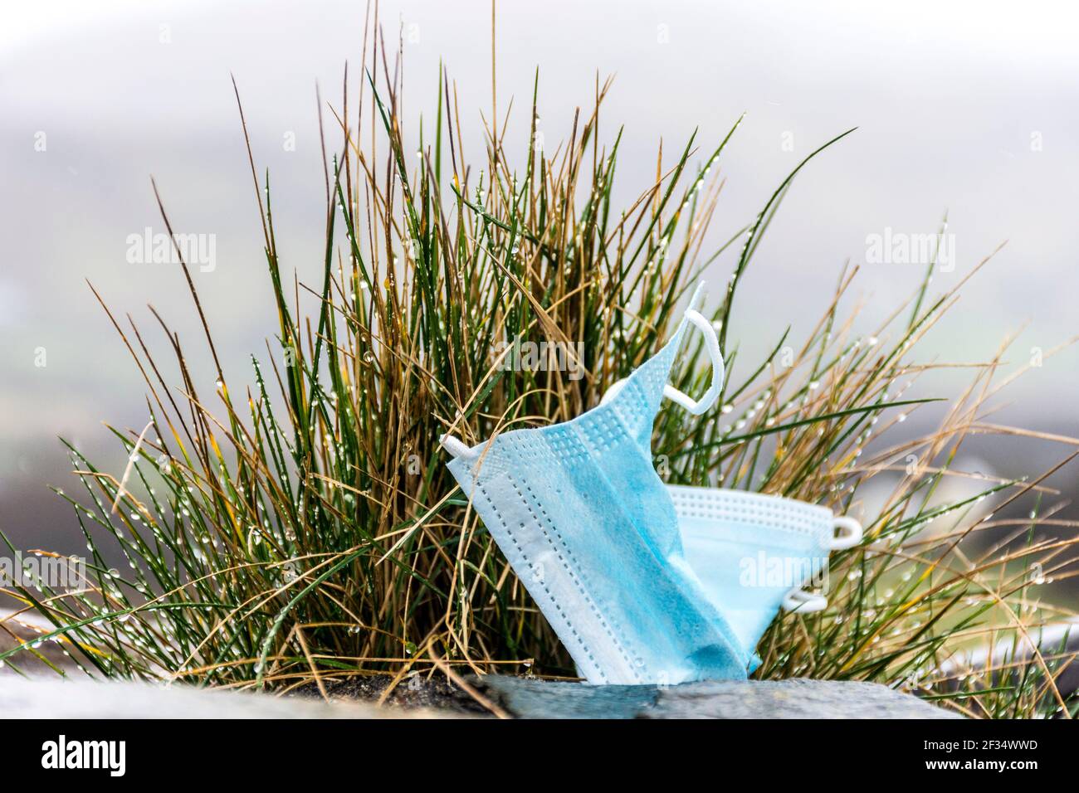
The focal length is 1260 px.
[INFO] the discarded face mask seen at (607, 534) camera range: 16.9 in
